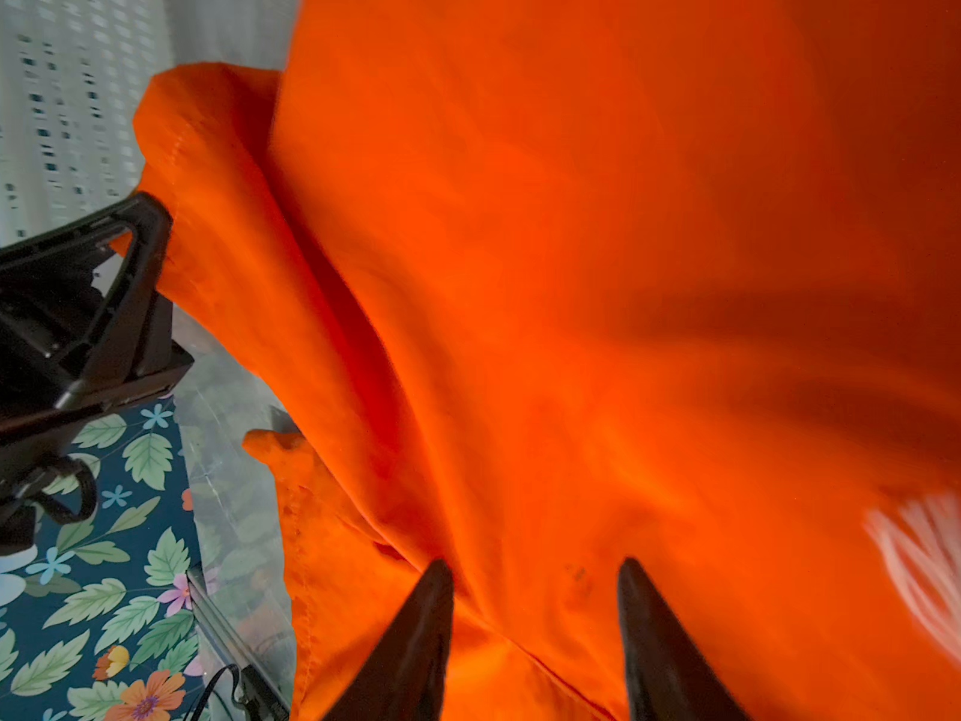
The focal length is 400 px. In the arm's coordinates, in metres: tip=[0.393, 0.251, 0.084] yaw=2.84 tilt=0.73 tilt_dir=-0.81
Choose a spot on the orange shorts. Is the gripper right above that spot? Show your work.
Orange shorts: pixel (613, 281)
Where the gripper would land: (523, 578)
Offset right in the picture ≈ -0.005 m (as if seen from straight overhead; perspective puts the point's pixel right of the landing spot)
Offset up in the picture ≈ 0.066 m
Picture right, in the arm's axes = (cos(yaw), sin(yaw)) = (cos(2.84), sin(2.84)) = (-0.955, 0.297)
Picture up, in the arm's axes = (-sin(yaw), cos(yaw)) = (-0.297, -0.955)
Move = offset right · picture right + offset up · picture up = -0.005 · (-0.955, 0.297) + 0.066 · (-0.297, -0.955) = (-0.015, -0.065) m
Target = tip + move = (0.393, 0.251) + (-0.015, -0.065) = (0.378, 0.186) m
Distance to move = √((-0.015)² + (-0.065)²) = 0.067 m
Lined up (within 0.02 m)? 0.067 ≥ 0.02, so no
